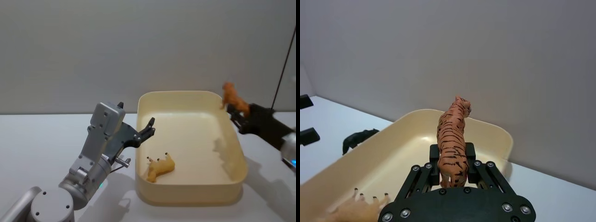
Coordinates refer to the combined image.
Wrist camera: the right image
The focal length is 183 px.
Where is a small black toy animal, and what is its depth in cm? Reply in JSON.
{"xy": [358, 138], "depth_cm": 42.4}
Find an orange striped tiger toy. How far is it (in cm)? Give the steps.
Pixel: (452, 137)
Endpoints: (437, 141), (464, 143)
Apparent size = sqrt((464 - 437)^2 + (143 - 141)^2) = 27 px
Actual size ≈ 2.5 cm
Distance = focal length * actual size / apparent size = 183 * 2.5 / 27 = 16.9 cm
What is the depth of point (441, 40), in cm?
34.6
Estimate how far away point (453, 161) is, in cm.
14.8
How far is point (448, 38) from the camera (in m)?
0.337
